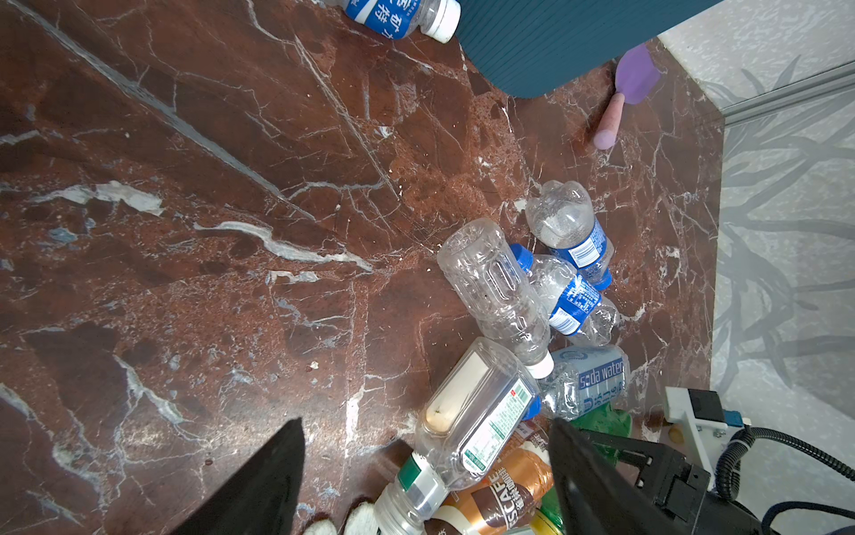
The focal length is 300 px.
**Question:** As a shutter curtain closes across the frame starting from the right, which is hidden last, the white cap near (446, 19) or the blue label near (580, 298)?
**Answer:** the white cap

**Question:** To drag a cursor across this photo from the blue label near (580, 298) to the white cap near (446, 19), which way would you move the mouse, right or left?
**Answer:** left

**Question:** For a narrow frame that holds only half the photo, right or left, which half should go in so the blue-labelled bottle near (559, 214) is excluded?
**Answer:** left

